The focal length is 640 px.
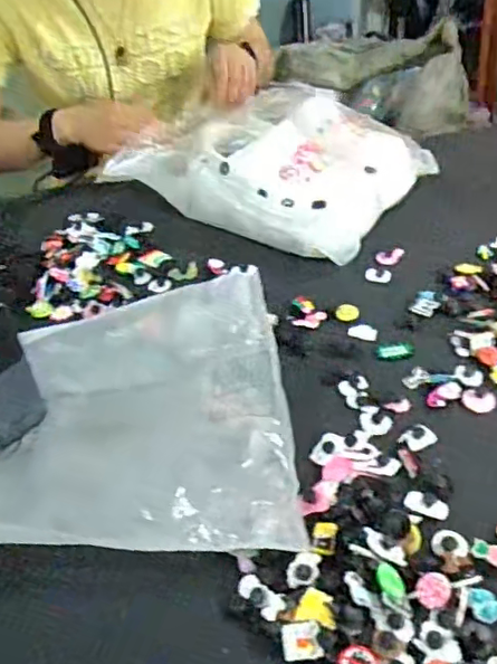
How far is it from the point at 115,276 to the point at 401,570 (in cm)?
45.3

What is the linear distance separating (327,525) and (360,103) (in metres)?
1.12

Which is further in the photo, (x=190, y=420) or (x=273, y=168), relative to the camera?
(x=273, y=168)

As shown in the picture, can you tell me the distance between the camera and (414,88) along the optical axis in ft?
4.18

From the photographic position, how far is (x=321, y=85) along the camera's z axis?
4.642ft

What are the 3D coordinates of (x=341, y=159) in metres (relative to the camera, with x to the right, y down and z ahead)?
(0.107, -0.198, 0.761)

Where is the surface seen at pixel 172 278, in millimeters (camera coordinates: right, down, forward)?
(-87, -60, 739)

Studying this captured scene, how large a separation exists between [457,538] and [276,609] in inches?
5.54

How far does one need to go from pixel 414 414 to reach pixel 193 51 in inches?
28.24

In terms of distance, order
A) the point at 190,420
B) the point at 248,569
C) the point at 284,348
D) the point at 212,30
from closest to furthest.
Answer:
the point at 248,569
the point at 190,420
the point at 284,348
the point at 212,30

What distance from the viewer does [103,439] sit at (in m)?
0.57

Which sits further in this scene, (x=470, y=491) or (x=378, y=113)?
(x=378, y=113)

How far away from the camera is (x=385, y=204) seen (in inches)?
29.66

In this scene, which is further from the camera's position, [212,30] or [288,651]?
[212,30]

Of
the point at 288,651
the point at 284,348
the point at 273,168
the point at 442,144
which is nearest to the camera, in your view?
the point at 288,651

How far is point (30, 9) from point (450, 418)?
0.83 meters

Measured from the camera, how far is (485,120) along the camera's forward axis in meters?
1.27

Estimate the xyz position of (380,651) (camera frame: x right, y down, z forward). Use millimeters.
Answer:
(83, 201, 387)

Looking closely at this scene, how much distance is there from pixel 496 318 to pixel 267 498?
1.029ft

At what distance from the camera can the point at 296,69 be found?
1.39 metres

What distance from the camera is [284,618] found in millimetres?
406

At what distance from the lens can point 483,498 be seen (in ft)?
1.58

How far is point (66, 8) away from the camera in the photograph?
92.1cm
